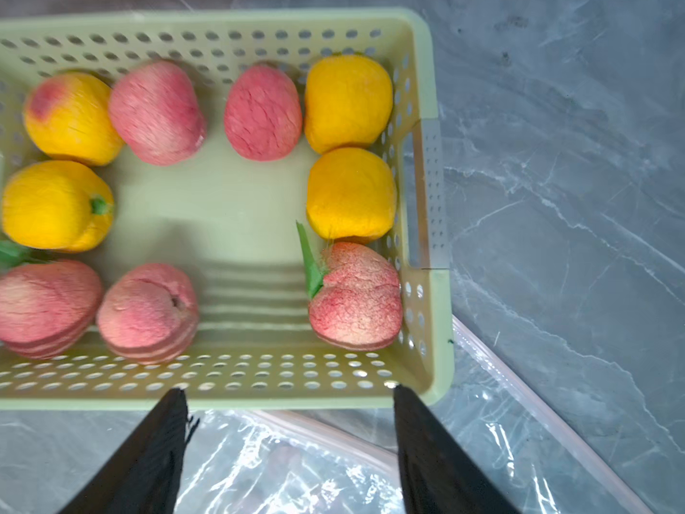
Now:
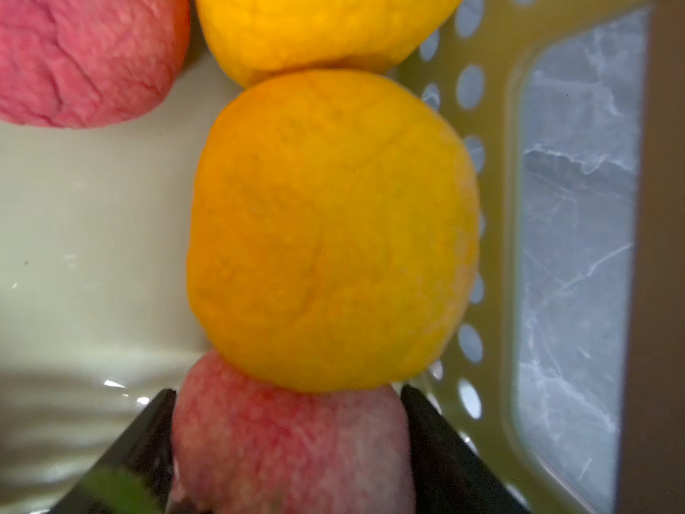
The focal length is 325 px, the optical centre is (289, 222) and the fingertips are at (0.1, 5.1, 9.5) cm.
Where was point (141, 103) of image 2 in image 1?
[286, 151]
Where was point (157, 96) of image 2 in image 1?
[289, 151]
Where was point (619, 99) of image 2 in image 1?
[476, 144]
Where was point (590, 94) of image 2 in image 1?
[462, 143]
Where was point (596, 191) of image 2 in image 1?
[472, 185]
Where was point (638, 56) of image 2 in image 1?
[483, 126]
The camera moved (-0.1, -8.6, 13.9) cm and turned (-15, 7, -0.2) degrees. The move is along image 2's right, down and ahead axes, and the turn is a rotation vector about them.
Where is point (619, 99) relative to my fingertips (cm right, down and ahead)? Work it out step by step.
Same point in image 1: (476, 144)
Lens distortion: small
Corrected for the turn = (476, 144) rotated by (15, -7, 0.2) degrees = (442, 55)
Parallax in x = 442 - 619 = -177 px
Pixels from centre = 442 - 289 = 153 px
Depth = (focal length * move right - pixels from centre * move ahead) / parallax = (325 * (-0.1) - 153 * 13.9) / (-177) = (-32.5 - 2126.7) / (-177) = -2159.2 / (-177) = 12.2 cm
Right of the camera: about 12.4 cm
Down from the camera: about -4.3 cm
From the fingertips = (right, down, depth) - fingertips = (12.4, -4.3, 12.2) - (0.1, 5.1, 9.5) = (12.3, -9.4, 2.7) cm
Would closing now pinch that exact spot? no
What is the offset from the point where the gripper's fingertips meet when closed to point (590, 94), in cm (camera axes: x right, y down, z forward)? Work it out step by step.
Same point in image 1: (462, 143)
Lens distortion: small
Corrected for the turn = (462, 143) rotated by (15, -7, 0.2) degrees = (429, 53)
Parallax in x = 429 - 590 = -161 px
Pixels from centre = 429 - 289 = 140 px
Depth = (focal length * move right - pixels from centre * move ahead) / parallax = (325 * (-0.1) - 140 * 13.9) / (-161) = (-32.5 - 1946) / (-161) = -1978.5 / (-161) = 12.3 cm
Right of the camera: about 11.5 cm
Down from the camera: about -4.5 cm
From the fingertips = (right, down, depth) - fingertips = (11.5, -4.5, 12.3) - (0.1, 5.1, 9.5) = (11.4, -9.6, 2.8) cm
Would closing now pinch that exact spot? no
